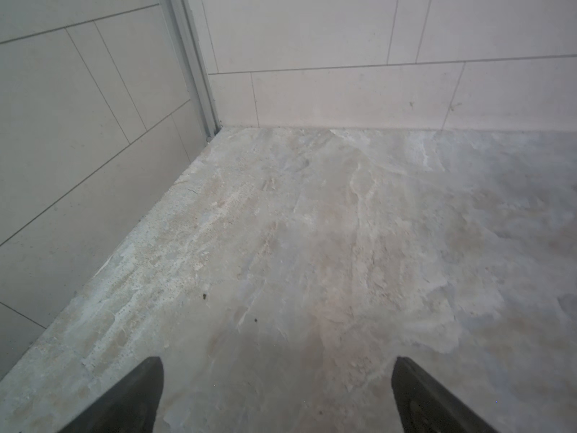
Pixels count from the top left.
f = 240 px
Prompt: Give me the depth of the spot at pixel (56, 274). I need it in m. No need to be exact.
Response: 0.25 metres.

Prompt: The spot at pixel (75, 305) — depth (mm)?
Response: 205 millimetres.

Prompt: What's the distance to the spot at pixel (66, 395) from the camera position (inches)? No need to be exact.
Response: 6 inches.

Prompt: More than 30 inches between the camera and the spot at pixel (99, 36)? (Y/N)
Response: N.

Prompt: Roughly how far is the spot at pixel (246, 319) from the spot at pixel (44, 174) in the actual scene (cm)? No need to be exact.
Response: 25 centimetres.

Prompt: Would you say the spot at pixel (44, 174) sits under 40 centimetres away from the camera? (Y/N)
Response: Y.

